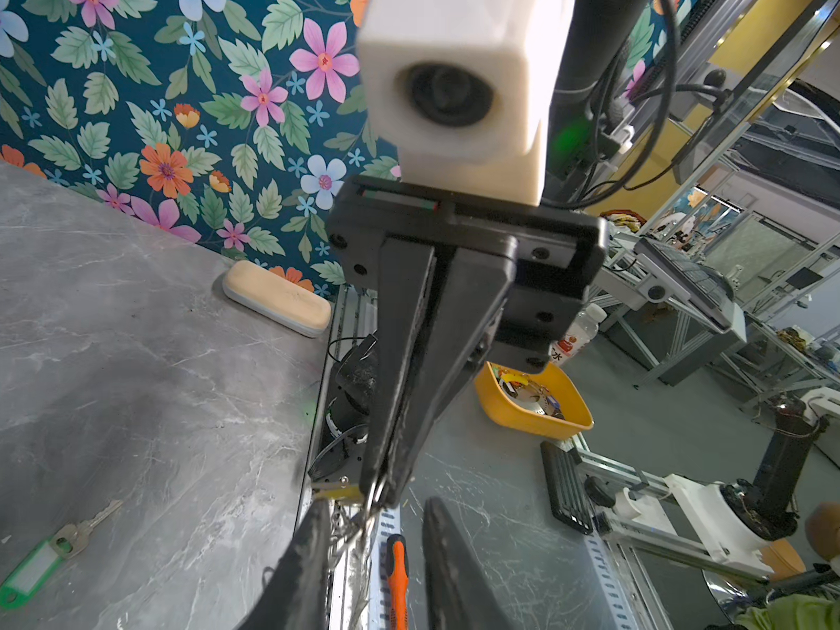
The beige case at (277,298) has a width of 2.8 in.
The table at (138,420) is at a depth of 15.1 in.
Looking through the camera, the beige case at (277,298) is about 22.4 in away.
